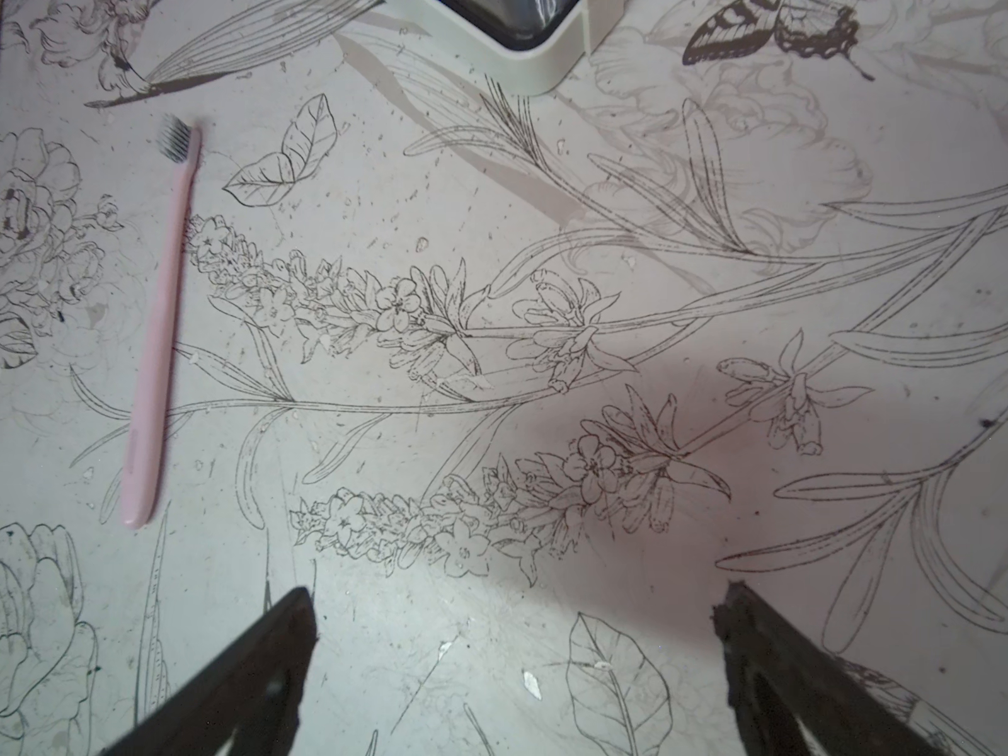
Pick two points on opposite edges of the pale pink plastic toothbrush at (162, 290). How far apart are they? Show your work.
True size ~ 18.0 cm
Edge pixels: (135, 528), (182, 121)
Apparent size = sqrt((182 - 135)**2 + (528 - 121)**2) = 410 px
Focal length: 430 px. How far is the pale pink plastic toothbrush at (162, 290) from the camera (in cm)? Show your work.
Distance = focal length * true size / apparent size = 430 * 18.0 / 410 = 18.9 cm
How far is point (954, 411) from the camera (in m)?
0.14
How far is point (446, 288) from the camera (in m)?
0.18
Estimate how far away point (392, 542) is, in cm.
16.8
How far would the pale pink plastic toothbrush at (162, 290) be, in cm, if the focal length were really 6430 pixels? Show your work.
Distance = focal length * true size / apparent size = 6430 * 18.0 / 410 = 282.3 cm
